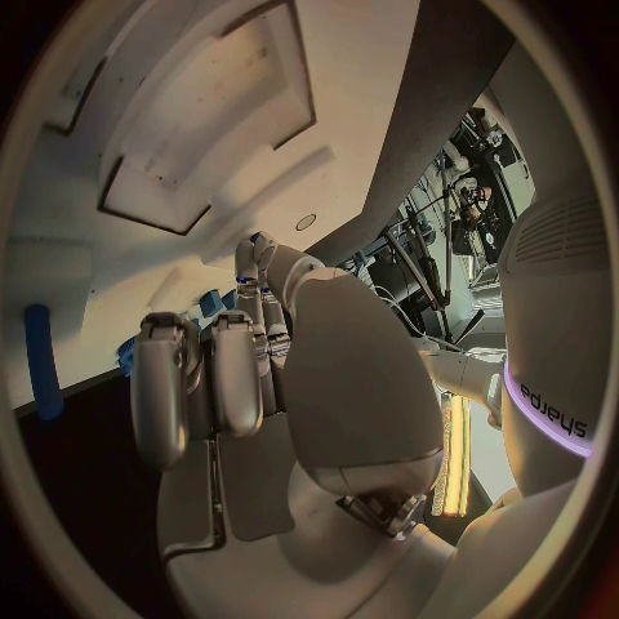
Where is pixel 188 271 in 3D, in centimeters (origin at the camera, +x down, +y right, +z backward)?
(-2.4, -9.3, -12.0)

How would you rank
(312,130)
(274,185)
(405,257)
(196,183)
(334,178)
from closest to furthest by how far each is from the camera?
(196,183)
(312,130)
(274,185)
(334,178)
(405,257)

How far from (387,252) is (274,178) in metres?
1.507

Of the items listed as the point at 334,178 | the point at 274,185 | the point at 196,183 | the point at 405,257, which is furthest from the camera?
the point at 405,257

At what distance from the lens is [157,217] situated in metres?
0.046

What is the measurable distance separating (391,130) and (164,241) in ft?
0.578

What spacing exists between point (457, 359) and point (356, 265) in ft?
3.450

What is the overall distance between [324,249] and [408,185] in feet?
0.605

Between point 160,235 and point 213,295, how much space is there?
0.097 metres

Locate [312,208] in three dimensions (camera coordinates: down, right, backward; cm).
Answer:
(-7.3, 0.7, -14.8)

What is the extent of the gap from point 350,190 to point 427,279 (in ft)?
2.282

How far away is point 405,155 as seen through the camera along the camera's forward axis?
0.482ft

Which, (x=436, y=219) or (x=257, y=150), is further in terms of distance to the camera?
(x=436, y=219)

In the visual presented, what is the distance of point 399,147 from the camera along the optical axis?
129 millimetres

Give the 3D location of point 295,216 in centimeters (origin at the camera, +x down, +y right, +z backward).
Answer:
(-6.4, -0.8, -14.3)

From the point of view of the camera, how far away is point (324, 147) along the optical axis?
0.090m

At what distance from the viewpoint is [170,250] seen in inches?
3.54

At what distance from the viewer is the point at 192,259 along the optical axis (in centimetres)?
11.2

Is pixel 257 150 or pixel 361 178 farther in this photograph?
pixel 361 178

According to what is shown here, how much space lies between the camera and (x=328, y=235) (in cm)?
26.9

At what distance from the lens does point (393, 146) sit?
125 mm

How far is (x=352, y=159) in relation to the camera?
0.375 feet

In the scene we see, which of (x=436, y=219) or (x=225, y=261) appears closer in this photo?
(x=225, y=261)
